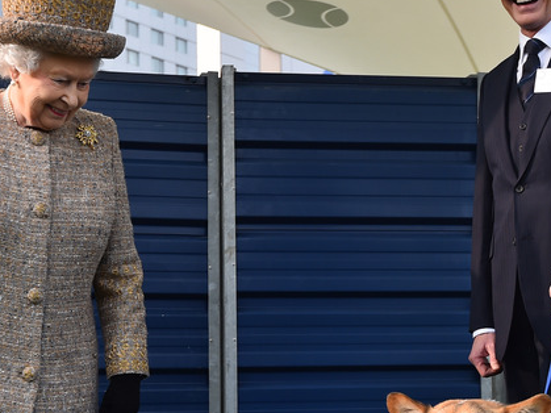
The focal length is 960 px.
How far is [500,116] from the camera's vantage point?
271cm

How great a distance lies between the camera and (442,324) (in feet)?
13.5

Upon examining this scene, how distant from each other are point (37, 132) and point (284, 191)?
6.15ft

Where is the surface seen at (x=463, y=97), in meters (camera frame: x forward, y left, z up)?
(4.17, -0.82, 0.47)

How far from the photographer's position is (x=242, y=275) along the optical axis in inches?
161

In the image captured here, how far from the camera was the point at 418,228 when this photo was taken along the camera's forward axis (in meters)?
4.16

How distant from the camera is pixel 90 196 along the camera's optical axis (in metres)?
2.39

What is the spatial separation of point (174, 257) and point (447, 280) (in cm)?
117

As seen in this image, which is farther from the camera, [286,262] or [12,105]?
[286,262]

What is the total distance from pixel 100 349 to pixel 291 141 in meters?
1.18

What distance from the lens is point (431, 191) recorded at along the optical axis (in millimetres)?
4148

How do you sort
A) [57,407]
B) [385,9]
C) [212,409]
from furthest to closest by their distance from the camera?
[385,9]
[212,409]
[57,407]

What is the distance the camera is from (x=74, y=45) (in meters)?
2.29

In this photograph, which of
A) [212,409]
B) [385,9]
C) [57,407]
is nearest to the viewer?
[57,407]

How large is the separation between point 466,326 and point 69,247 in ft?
7.39

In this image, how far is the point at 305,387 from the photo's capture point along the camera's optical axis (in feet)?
13.4

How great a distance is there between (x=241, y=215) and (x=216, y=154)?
278mm

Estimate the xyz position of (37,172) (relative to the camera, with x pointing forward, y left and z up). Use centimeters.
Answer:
(233, 56, 8)

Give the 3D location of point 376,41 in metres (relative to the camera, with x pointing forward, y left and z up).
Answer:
(12.59, -1.33, 2.16)

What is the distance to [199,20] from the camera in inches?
476

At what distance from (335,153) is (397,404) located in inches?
68.4

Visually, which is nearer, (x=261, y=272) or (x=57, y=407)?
(x=57, y=407)

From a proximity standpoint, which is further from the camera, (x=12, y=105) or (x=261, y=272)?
(x=261, y=272)
